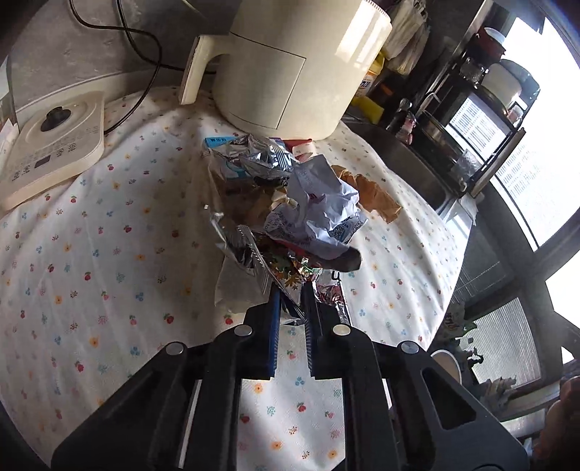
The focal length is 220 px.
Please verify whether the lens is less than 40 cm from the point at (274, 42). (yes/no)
yes
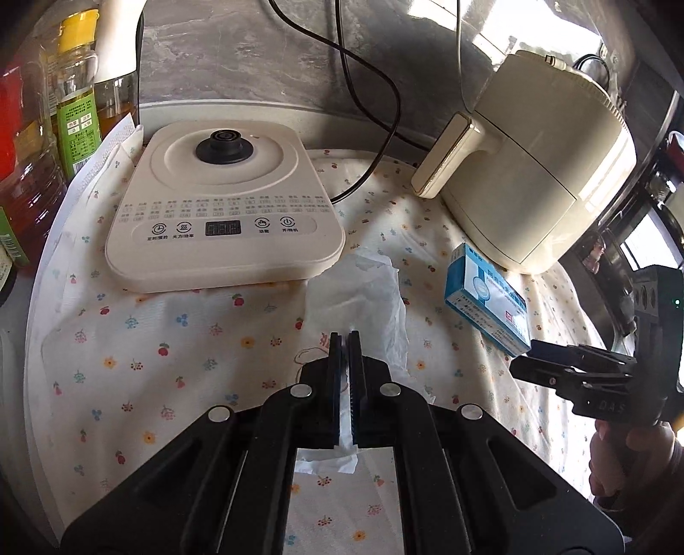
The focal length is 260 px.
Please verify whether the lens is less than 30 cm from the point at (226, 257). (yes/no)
yes
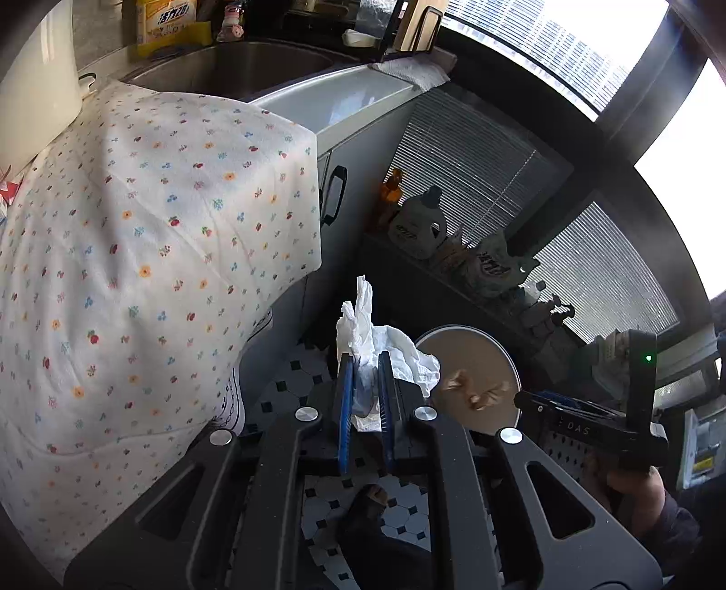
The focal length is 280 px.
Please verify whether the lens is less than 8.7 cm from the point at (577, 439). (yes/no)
no
